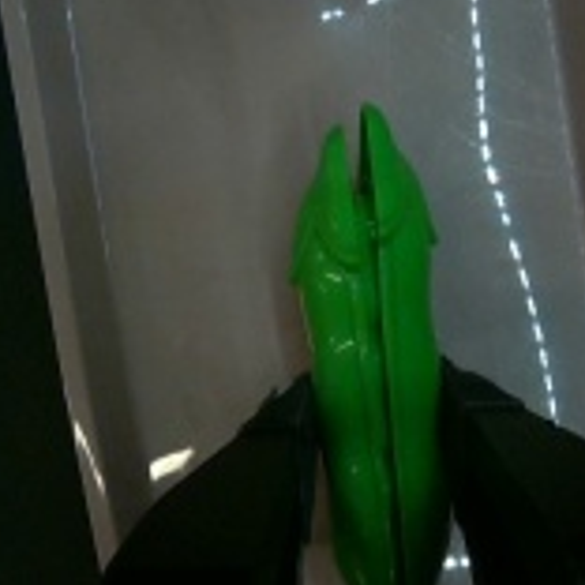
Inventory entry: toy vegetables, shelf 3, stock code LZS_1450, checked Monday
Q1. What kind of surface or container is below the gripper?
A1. It is a smooth, greyish tray or bin with raised sides and light reflecting off it.

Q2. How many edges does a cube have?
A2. A cube has 12 edges.

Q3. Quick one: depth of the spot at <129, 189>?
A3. Roughly 155 mm

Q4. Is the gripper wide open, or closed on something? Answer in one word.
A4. Closed

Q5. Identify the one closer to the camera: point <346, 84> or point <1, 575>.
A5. Point <346, 84>

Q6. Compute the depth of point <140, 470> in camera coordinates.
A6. Roughly 156 mm

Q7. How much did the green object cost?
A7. Can't tell from the photo.

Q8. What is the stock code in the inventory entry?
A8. The stock code is LZS_1450.

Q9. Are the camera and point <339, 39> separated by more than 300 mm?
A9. No

